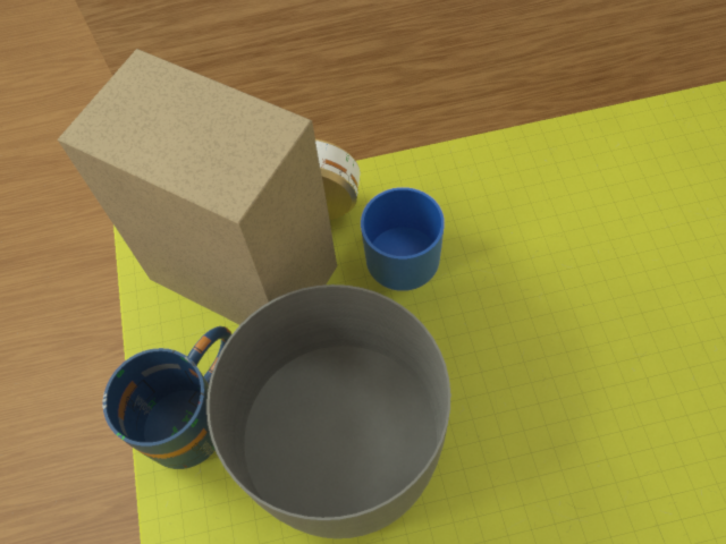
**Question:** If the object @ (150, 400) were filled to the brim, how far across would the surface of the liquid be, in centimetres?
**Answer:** 6.8

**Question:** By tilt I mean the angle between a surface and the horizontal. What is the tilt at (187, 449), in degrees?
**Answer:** 88

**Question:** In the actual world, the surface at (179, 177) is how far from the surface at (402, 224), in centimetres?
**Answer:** 25.5

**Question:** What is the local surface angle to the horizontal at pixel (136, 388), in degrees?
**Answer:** 88

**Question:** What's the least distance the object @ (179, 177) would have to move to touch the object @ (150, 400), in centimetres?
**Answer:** 2.0

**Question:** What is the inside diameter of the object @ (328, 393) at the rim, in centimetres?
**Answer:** 15.9

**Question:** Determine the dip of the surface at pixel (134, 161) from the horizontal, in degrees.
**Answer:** 0

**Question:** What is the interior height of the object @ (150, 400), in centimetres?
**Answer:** 7.9

